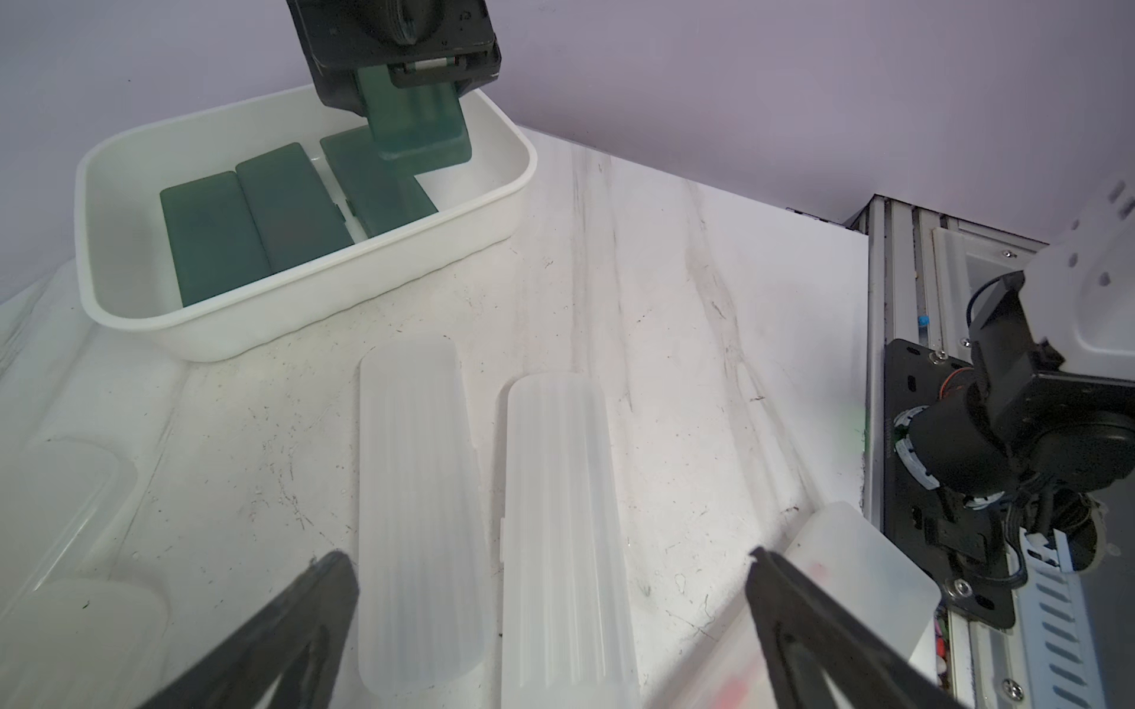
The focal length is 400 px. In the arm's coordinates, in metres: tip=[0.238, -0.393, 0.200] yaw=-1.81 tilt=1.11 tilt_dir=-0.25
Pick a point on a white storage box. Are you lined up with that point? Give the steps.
White storage box: at (308, 271)
Going straight down, the gripper lands at: (551, 628)
Error right in the image ~ -0.179 m
Error up in the image ~ 0.199 m
Image right, in the arm's axes = (cos(yaw), sin(yaw)) = (cos(-1.81), sin(-1.81)) = (-0.237, -0.972)
Image up, in the arm's axes = (-sin(yaw), cos(yaw)) = (0.972, -0.237)
Move = error right * image right + error up * image up = -0.179 * (-0.237, -0.972) + 0.199 * (0.972, -0.237) = (0.236, 0.127) m
Target = tip + move = (0.238, -0.393) + (0.236, 0.127) = (0.474, -0.266) m
Length of the move = sqrt(0.236**2 + 0.127**2) = 0.268 m
Lined up (within 0.02 m)? 0.268 >= 0.02, so no
